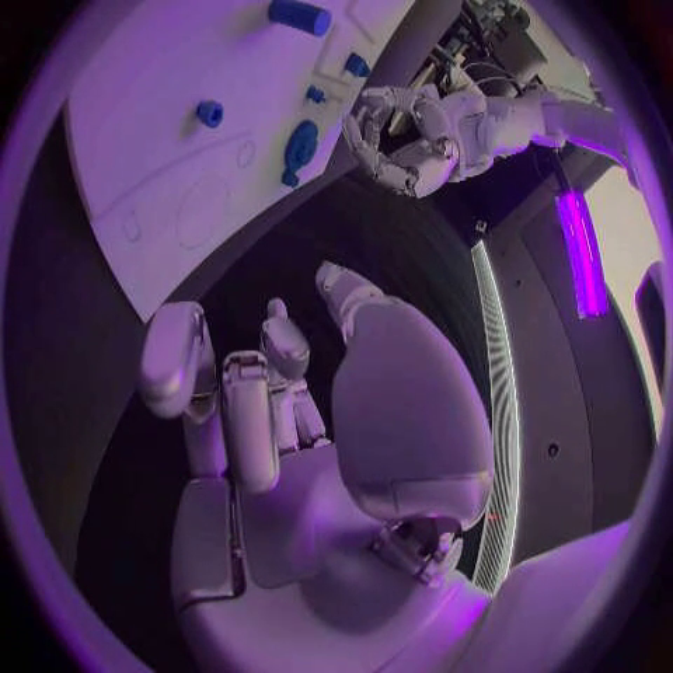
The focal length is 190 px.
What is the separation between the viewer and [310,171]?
30.1 cm

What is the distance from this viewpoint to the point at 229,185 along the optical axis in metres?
0.149

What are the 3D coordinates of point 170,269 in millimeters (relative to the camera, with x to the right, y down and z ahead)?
(-153, -50, 137)

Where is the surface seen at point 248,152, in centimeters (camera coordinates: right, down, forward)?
(-8.1, -14.5, 14.2)

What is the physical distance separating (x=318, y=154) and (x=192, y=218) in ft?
0.816

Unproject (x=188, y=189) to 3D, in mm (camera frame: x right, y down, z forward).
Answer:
(-115, -94, 108)

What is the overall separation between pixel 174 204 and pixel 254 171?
0.099 m

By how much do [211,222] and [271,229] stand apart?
190 millimetres

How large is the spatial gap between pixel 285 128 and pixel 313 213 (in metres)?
0.262

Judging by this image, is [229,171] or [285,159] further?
[285,159]

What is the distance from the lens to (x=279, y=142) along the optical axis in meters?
0.169

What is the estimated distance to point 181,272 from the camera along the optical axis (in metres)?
0.154

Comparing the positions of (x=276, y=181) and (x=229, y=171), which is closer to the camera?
(x=229, y=171)

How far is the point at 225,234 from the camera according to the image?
19.3cm

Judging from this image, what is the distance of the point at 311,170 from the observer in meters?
0.302

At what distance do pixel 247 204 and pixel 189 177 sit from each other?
101 mm

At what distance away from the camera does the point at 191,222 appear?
0.132 metres

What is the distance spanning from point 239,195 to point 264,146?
51 mm

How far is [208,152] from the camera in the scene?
0.335 ft

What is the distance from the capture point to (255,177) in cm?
17.8
